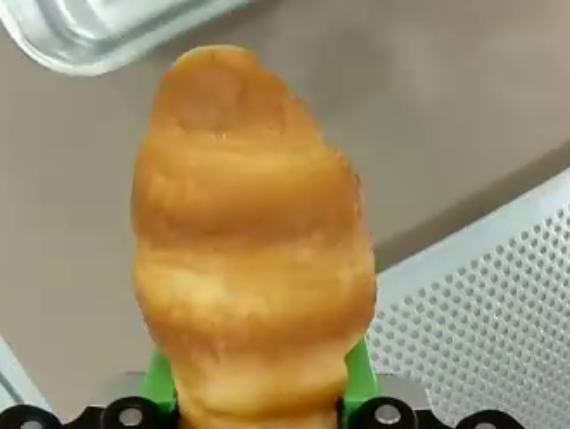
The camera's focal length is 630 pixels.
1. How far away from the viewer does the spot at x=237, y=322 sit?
0.103m, roughly.
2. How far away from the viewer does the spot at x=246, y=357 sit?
0.104m, roughly.
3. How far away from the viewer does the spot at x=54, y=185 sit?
0.274m, roughly.
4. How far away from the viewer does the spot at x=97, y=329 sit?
0.299m, roughly.
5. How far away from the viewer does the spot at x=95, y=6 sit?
0.249m, roughly.
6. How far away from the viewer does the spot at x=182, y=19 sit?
0.206m, roughly.
